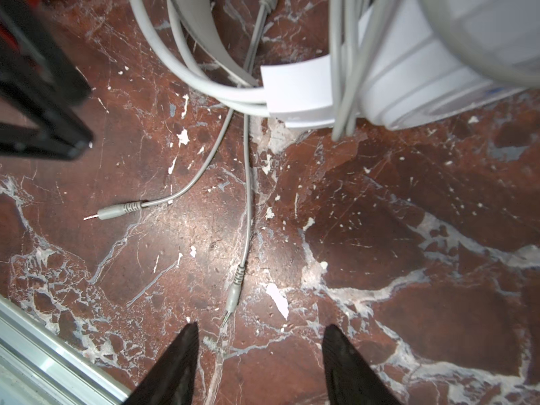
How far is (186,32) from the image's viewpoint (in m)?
0.16

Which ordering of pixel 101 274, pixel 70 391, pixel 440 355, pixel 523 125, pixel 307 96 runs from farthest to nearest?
pixel 70 391 > pixel 101 274 > pixel 440 355 > pixel 523 125 > pixel 307 96

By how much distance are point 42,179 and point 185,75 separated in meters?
0.18

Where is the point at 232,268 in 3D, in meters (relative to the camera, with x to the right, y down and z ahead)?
(-0.029, 0.048, 0.174)

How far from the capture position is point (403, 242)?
15.3 centimetres

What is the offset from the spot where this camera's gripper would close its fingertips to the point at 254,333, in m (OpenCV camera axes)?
(-0.006, 0.045, 0.083)

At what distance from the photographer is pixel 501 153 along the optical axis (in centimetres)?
13.9

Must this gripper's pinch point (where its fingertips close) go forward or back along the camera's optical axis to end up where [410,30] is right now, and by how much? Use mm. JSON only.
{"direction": "back", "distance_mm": 26}

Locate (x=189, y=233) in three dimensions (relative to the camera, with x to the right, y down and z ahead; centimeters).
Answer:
(-6.4, 2.3, 17.5)

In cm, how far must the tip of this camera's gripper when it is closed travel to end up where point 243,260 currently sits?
7.9

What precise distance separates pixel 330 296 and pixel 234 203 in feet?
0.31

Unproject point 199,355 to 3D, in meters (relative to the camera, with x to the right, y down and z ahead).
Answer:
(-0.059, 0.120, 0.187)

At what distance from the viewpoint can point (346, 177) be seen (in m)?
0.15

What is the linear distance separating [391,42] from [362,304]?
146 millimetres

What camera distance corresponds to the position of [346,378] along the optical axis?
0.07 m

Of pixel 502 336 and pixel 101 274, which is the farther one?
pixel 101 274

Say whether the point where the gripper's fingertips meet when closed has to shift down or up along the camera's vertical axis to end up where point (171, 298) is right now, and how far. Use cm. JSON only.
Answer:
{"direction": "down", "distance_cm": 2.4}

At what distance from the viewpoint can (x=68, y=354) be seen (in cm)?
21.0

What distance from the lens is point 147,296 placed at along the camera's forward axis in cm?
18.8

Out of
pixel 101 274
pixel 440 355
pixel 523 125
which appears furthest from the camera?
pixel 101 274

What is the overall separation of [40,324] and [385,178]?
333 millimetres

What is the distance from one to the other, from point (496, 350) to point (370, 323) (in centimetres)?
7.5

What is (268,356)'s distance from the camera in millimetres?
178

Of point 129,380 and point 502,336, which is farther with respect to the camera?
point 129,380

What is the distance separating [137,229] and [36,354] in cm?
18.1

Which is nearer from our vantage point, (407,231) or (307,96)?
(307,96)

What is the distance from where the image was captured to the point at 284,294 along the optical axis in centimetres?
17.0
